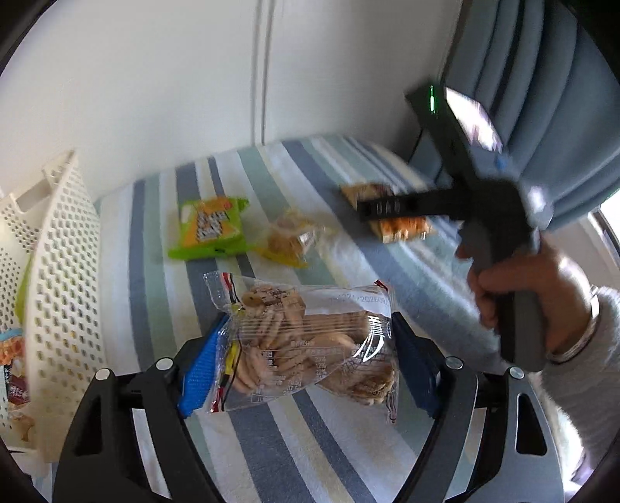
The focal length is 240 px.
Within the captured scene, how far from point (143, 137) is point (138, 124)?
2.2 cm

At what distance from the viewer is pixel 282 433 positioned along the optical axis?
12.0 centimetres

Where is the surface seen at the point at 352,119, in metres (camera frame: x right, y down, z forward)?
(0.086, -0.260, 0.405)

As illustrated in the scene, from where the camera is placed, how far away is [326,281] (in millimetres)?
205

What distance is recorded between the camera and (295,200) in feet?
0.86

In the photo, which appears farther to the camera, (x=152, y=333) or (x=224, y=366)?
(x=152, y=333)

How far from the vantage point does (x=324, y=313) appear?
0.359 ft

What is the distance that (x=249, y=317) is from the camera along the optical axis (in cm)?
11.1

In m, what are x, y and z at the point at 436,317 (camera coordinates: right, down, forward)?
(0.117, 0.057, 0.188)

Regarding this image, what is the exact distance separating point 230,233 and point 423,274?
18.5 cm

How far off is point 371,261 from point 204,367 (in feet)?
0.59

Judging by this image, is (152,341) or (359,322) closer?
(359,322)

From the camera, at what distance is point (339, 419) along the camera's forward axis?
0.13 m

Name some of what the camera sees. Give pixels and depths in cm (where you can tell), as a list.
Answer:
- striped cloth (318,457): 11.3 cm
- clear cookie bag (306,344)

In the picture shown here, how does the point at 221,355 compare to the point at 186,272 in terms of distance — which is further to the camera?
the point at 186,272

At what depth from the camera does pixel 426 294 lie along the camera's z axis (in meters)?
0.20

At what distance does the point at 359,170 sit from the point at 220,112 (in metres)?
0.21

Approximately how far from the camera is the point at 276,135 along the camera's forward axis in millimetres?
351
